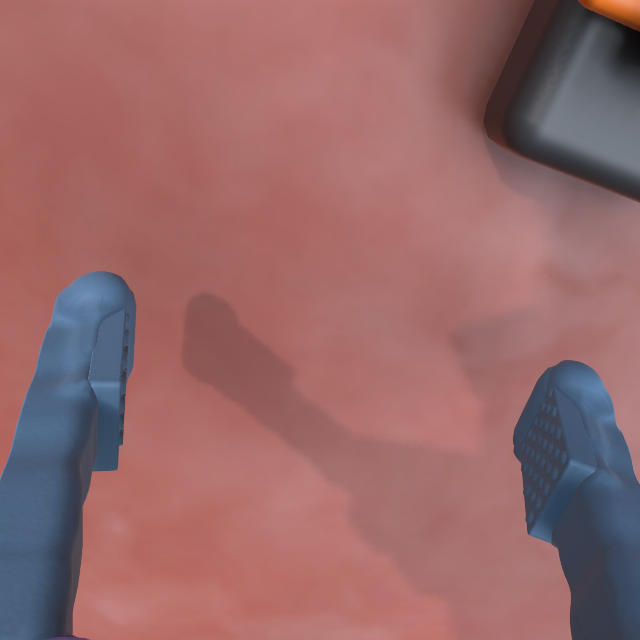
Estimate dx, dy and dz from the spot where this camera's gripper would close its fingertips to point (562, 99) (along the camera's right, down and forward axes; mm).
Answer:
(47, -58, -25)

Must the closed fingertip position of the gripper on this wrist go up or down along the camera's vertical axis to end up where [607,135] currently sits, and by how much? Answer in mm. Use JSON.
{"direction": "up", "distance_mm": 51}

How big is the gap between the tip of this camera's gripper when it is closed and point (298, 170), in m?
0.06

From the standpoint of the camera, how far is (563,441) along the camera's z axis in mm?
107

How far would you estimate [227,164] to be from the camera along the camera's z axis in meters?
0.15

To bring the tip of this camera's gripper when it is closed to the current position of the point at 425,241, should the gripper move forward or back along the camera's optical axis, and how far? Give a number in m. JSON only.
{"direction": "forward", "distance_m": 0.021}

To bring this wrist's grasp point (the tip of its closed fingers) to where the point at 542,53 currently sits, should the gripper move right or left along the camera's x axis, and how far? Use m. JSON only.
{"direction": "right", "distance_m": 0.043}

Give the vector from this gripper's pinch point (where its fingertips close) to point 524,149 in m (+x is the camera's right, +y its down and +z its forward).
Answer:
(0.042, -0.050, -0.017)

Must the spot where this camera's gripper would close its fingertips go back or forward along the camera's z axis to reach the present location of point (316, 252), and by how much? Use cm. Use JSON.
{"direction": "forward", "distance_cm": 2.2}

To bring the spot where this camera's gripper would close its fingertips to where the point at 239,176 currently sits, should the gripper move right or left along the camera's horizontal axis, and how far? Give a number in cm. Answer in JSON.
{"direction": "left", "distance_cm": 2.7}

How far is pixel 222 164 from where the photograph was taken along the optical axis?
146 millimetres

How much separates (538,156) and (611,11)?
0.03 meters

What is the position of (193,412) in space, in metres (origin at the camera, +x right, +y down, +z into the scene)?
(-0.045, 0.033, 0.185)

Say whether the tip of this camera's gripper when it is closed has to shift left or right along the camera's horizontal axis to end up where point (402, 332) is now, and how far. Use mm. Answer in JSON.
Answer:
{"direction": "right", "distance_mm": 23}

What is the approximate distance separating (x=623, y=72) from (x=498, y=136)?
27 mm

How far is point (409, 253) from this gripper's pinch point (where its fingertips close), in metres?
0.04

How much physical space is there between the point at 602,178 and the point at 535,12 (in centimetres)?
4.1

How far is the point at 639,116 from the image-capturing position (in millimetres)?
112

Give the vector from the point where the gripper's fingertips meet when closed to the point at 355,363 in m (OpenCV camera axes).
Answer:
(0.008, 0.003, 0.040)

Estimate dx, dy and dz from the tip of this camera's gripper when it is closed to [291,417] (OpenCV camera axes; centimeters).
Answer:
(-1.5, 2.4, 5.1)
